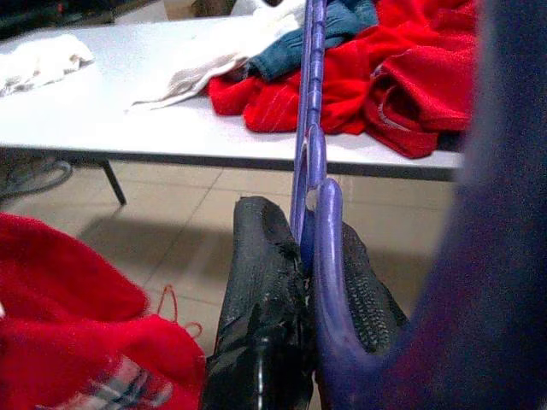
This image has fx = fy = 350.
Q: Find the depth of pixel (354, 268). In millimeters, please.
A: Roughly 68 mm.
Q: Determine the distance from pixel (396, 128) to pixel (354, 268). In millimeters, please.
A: About 245 mm, straight-line.
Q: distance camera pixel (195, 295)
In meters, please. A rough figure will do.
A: Pixel (195, 295) sits about 1.06 m away.
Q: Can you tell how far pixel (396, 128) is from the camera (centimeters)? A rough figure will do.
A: I'd estimate 29 cm.
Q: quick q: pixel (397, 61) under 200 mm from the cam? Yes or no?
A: no
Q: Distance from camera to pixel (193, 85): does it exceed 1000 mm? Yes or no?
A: no
